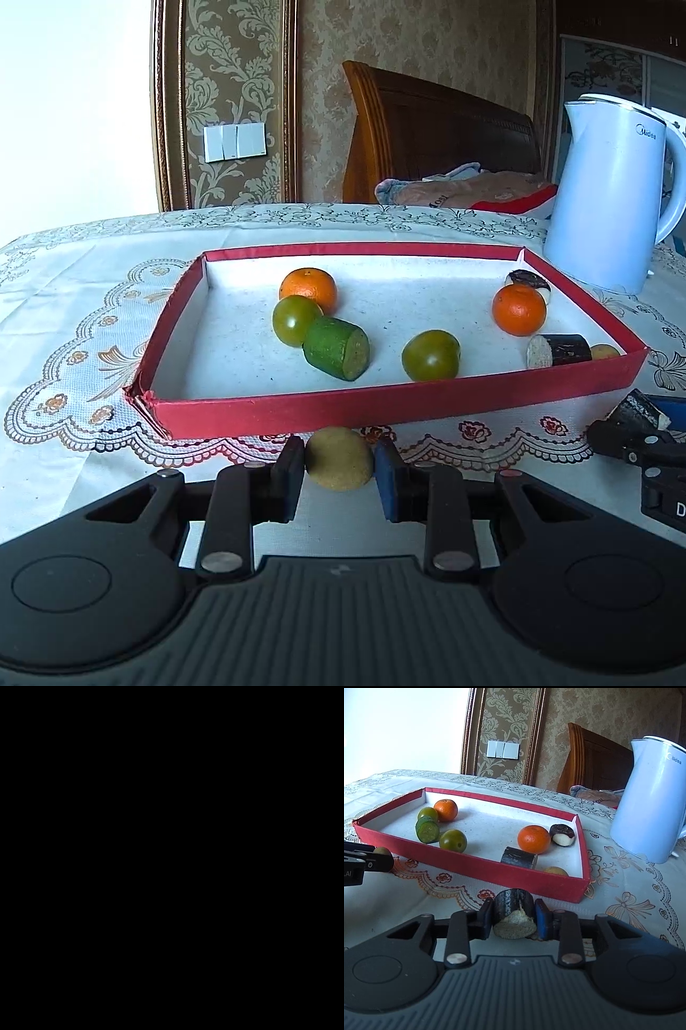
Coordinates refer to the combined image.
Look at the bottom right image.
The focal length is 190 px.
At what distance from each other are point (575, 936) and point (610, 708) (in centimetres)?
168.1

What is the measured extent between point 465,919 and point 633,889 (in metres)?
0.236

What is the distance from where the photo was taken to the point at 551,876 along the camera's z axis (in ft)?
0.606

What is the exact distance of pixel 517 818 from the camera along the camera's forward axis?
0.354 m

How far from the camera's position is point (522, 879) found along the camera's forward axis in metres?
0.195

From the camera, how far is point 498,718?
0.808m

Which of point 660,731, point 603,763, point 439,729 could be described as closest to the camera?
point 439,729

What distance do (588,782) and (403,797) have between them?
3.776 feet

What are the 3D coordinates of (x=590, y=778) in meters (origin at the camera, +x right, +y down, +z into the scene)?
(0.497, -0.531, 1.150)

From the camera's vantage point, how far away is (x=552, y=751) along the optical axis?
108.5 centimetres

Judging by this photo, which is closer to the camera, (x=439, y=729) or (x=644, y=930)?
(x=644, y=930)

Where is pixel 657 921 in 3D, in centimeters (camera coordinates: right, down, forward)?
(17.1, 7.6, 18.2)

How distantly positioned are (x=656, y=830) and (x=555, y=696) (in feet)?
3.595

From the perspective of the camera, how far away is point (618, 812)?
0.360 meters

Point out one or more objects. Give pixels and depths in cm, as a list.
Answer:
- dark cut cylinder (514,907): 12.4 cm
- pale blue electric kettle (654,803): 27.7 cm

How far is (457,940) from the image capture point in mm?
68

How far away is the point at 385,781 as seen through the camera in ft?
1.761

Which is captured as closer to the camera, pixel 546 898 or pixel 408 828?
pixel 546 898
